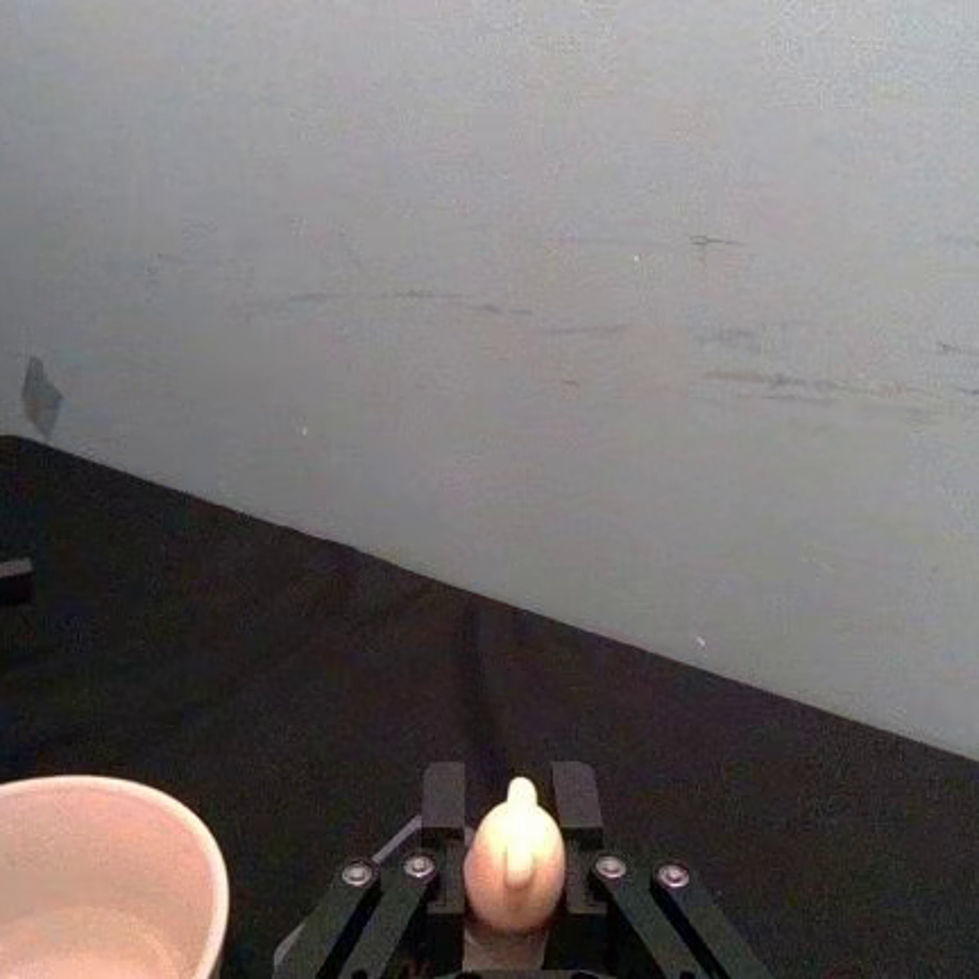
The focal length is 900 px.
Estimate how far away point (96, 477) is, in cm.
73.8
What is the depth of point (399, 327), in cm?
52.7
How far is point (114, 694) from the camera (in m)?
0.462
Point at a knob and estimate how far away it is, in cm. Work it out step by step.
Pixel: (513, 848)
Endpoints: (467, 856), (565, 856)
Span in the image = 565 - 467 = 98 px
True span ≈ 1.5 cm
Depth = focal length · true span / span in the image = 900 · 1.5 / 98 = 13.8 cm
